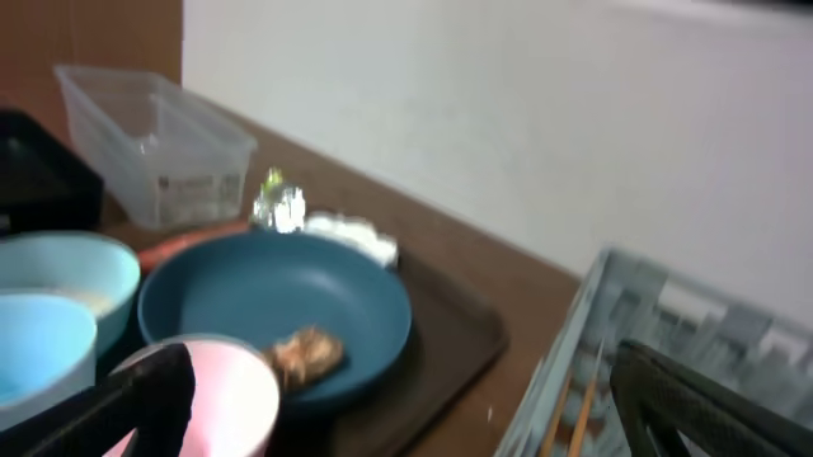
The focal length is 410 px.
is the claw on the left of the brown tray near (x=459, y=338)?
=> Yes
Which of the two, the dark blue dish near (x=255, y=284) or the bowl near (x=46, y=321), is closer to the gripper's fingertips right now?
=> The bowl
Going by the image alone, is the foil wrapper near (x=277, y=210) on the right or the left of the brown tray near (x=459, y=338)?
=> Left
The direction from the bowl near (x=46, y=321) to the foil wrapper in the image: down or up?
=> Up
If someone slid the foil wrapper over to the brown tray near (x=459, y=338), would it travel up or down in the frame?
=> Down
